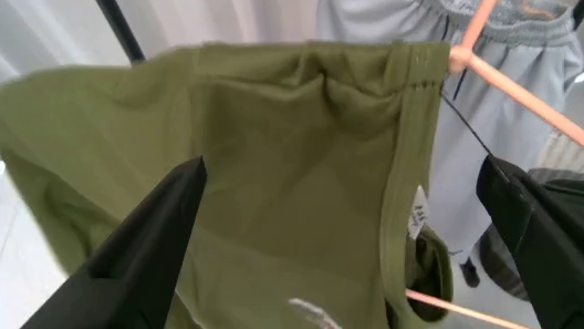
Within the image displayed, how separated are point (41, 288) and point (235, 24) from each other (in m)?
1.142

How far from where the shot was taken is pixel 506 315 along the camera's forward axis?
1.078m

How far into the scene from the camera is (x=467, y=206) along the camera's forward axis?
745 millimetres

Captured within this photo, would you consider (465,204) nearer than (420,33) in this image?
No

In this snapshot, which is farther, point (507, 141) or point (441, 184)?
point (441, 184)

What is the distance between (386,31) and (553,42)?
0.228m

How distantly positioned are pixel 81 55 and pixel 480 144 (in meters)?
1.258

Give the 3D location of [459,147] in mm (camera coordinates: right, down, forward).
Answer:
(305, -30, 631)

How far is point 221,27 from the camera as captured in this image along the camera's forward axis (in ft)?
4.080

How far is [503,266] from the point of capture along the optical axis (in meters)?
1.013

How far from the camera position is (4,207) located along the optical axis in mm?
1480

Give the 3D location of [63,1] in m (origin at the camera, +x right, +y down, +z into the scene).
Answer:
(-0.665, -0.475, 1.094)

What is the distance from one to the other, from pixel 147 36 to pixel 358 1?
35.87 inches

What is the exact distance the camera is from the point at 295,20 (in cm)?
126.4

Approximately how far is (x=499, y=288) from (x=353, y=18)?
1.034m

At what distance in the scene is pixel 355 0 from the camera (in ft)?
1.783

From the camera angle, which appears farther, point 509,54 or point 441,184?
point 441,184

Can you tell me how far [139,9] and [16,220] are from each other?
38.32 inches

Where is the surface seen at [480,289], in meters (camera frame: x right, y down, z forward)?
(0.627, 0.415, 1.128)

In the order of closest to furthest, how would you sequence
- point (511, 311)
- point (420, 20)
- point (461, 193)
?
point (420, 20), point (461, 193), point (511, 311)

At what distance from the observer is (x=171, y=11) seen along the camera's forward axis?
1177 mm

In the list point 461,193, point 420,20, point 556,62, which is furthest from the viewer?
point 461,193

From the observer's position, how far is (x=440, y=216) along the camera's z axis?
0.842 meters
